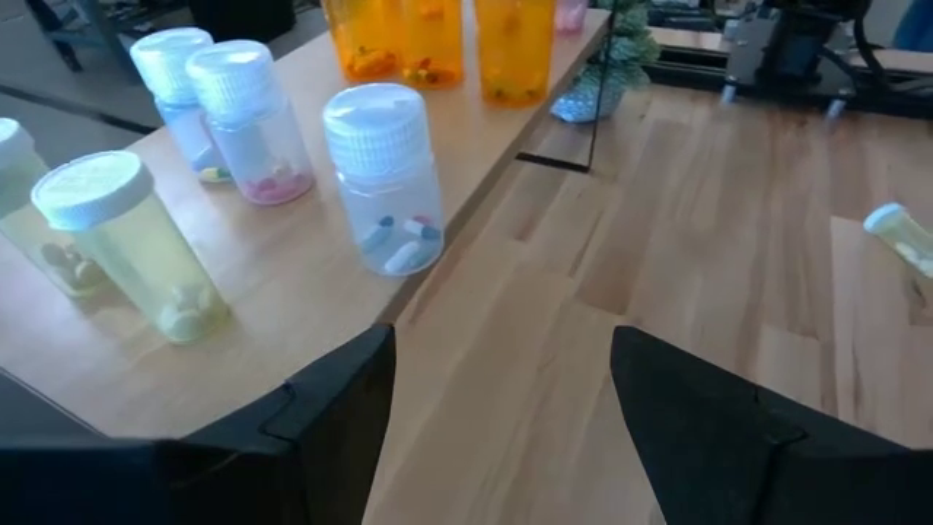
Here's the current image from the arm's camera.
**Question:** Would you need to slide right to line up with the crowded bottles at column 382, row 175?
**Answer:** no

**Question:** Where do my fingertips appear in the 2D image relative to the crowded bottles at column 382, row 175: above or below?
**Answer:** below

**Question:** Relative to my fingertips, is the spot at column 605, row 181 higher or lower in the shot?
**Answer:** higher

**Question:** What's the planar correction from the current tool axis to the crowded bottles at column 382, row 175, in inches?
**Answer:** 1.5 inches left; 1.2 inches up

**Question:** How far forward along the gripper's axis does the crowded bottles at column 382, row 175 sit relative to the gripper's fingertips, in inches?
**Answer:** 2.1 inches

